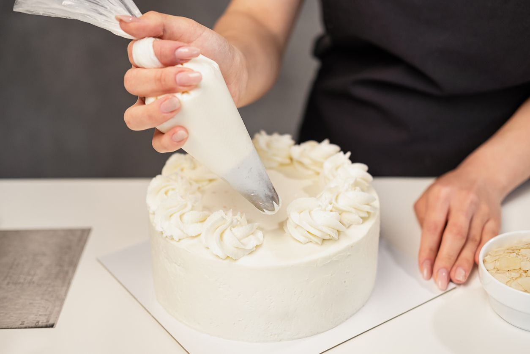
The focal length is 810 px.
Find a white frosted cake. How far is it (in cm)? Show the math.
Pixel: (266, 250)
Edges: (153, 261), (377, 228)
Size in pixels = √((377 - 153)² + (261 - 228)²) = 226 px
Physical size ≈ 17.2 cm
Depth = focal length · physical size / size in pixels = 810 · 17.2 / 226 = 61.6 cm
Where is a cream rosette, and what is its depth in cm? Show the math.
Pixel: (230, 235)
Edges: (203, 229), (262, 241)
Size in pixels = √((262 - 203)² + (241 - 229)²) = 60 px
Physical size ≈ 4.4 cm
Depth = focal length · physical size / size in pixels = 810 · 4.4 / 60 = 59.4 cm
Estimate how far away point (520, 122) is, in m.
0.771
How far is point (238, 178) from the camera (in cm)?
60.2
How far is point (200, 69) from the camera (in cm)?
54.7
